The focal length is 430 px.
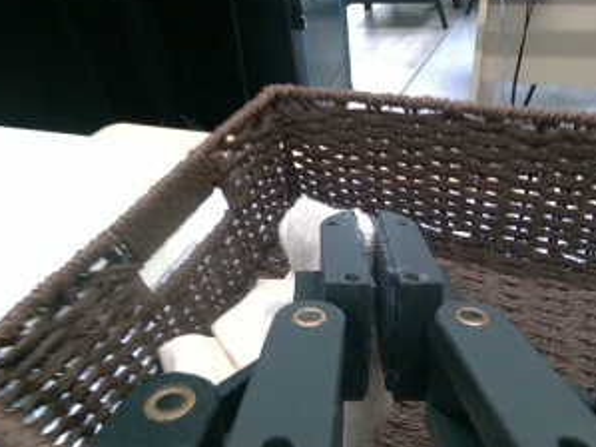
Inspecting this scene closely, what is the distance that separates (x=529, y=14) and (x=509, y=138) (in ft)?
4.150

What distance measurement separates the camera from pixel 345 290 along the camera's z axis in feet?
0.253

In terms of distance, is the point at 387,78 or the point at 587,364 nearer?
the point at 587,364

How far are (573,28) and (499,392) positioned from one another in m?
1.526

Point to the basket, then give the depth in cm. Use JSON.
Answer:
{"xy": [547, 174], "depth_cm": 26.5}

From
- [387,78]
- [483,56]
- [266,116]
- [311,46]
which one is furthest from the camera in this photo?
[387,78]

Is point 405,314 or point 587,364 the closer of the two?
point 405,314

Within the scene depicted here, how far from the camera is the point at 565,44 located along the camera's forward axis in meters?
1.253

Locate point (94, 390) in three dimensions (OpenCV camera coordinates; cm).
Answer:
(-9.8, 8.1, 21.6)

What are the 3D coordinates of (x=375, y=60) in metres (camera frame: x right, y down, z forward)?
(0.480, -0.997, 2.629)

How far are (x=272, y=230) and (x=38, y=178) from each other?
0.870ft

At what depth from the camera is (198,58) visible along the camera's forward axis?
1.469m

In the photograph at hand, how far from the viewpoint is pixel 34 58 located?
1236 mm

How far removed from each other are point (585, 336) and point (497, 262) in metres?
0.076

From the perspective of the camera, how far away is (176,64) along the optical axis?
152.8cm

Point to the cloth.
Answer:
(301, 226)

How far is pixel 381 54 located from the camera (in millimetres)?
2700

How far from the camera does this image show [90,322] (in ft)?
0.681

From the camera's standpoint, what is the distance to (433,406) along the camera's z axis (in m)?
0.073
